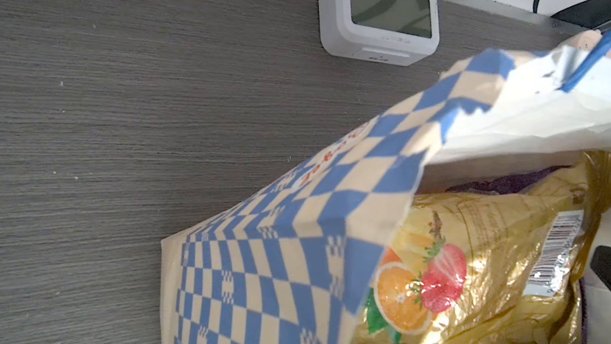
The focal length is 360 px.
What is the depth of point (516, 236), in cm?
19.7
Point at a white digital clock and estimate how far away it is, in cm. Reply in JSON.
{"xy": [378, 12], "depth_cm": 38.4}
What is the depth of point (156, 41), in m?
0.33
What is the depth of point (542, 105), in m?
0.14
